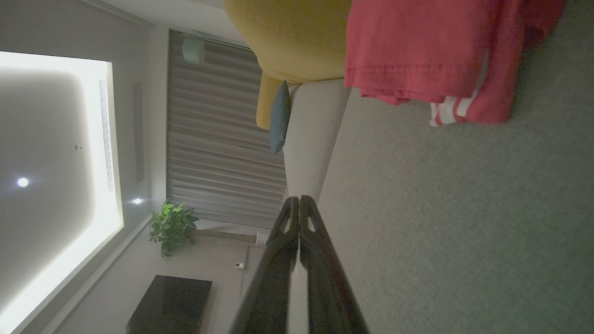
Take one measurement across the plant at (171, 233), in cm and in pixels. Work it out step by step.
Actual size ≈ 75.9 cm
Edges: (168, 256), (176, 206)
Size in pixels = √((176 − 168)² + (256 − 206)²) = 51 px
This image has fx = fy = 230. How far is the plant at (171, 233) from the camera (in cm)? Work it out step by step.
Distance = focal length × actual size / size in pixels = 230 × 75.9 / 51 = 342.3 cm
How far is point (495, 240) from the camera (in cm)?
12.7
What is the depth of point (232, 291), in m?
3.031
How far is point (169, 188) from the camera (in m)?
4.078
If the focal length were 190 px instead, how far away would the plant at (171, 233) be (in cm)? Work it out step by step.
Distance = focal length × actual size / size in pixels = 190 × 75.9 / 51 = 282.8 cm
